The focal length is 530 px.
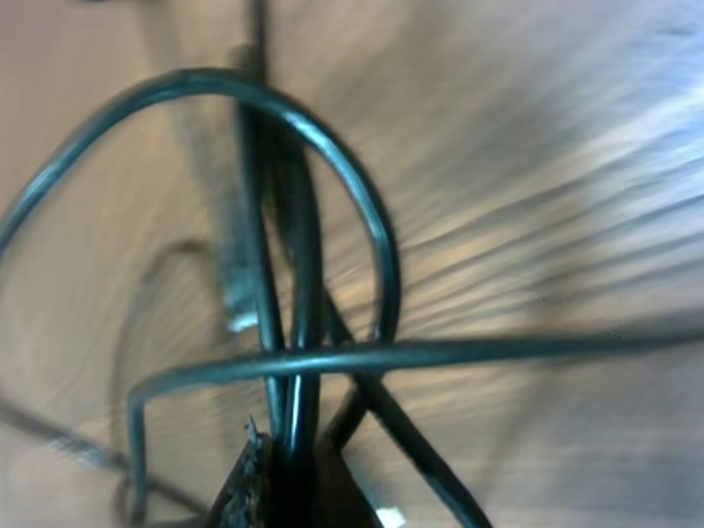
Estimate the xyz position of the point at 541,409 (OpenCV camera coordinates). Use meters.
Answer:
(0.051, 0.039, 0.146)

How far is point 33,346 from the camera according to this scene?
515 millimetres

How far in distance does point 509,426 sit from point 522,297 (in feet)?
0.125

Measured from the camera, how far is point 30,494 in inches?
25.91

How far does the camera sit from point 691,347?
120 mm

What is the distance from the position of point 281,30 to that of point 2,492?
925 mm

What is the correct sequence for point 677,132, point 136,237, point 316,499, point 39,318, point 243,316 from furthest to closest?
point 39,318 → point 136,237 → point 243,316 → point 677,132 → point 316,499

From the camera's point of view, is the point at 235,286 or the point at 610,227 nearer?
the point at 610,227

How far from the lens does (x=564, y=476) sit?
0.145 meters

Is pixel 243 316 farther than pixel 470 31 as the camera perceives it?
Yes

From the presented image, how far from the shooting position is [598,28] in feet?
0.399

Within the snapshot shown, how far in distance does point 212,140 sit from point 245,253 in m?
0.053

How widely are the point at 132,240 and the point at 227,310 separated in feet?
0.331

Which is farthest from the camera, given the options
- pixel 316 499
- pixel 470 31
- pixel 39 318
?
pixel 39 318

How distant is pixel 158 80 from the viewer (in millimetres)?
243

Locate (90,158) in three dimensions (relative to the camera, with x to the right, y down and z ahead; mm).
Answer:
(-169, -68, 329)

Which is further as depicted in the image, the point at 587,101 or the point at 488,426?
the point at 488,426

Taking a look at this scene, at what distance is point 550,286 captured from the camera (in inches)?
5.47

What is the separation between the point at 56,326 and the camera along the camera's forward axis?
448 mm

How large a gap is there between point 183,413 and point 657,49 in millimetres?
275

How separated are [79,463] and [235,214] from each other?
1.242ft

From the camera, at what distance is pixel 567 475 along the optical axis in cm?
14.4

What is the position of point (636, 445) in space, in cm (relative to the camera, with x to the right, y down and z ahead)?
(6.7, 4.3, 13.1)
